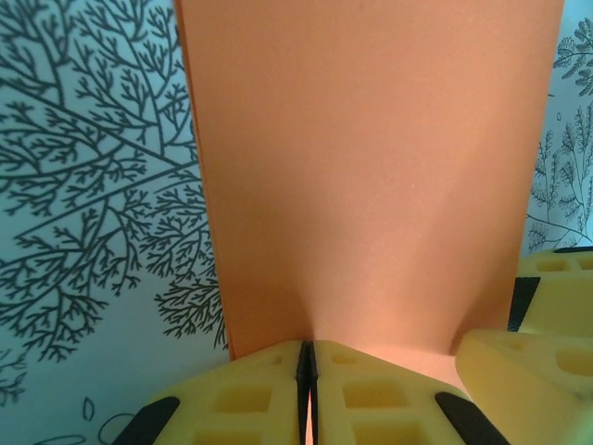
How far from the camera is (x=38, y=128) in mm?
52

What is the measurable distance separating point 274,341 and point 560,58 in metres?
0.138

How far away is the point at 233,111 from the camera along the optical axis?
66 millimetres

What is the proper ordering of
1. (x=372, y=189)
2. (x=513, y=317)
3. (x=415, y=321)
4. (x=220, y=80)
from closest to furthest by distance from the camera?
1. (x=220, y=80)
2. (x=372, y=189)
3. (x=415, y=321)
4. (x=513, y=317)

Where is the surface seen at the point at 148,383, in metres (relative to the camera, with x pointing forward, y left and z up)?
(0.072, 0.030, -0.032)

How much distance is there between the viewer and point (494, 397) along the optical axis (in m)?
0.097

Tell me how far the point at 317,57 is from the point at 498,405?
9.9cm

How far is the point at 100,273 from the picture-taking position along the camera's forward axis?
0.061 m

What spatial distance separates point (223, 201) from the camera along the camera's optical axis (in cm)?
7.0

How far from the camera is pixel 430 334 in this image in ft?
0.373

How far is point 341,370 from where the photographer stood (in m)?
0.072

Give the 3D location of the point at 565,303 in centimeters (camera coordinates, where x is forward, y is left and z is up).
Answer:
(12.1, -9.0, -2.7)

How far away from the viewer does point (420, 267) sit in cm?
10.2

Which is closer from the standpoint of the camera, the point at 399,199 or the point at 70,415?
the point at 70,415

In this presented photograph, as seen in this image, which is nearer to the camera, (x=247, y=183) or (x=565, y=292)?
(x=247, y=183)

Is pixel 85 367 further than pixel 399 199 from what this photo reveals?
No

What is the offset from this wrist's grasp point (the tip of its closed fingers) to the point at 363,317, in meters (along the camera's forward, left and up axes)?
(0.004, -0.015, 0.009)

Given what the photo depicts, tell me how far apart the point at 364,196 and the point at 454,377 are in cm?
8.7

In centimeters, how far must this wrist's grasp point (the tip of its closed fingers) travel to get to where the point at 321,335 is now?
0.7

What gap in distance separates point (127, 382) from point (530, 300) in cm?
12.9

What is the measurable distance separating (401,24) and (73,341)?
0.290 feet

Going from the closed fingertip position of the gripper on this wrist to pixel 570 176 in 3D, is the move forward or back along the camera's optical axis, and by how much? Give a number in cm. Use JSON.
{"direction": "forward", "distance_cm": 6.6}

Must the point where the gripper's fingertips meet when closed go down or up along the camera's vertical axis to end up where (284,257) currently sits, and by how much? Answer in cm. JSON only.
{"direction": "up", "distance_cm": 2.7}

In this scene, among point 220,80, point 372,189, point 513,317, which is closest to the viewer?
point 220,80

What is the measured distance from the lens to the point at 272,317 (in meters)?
0.083

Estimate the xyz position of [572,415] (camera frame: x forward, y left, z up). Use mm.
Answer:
(77, -58, -41)
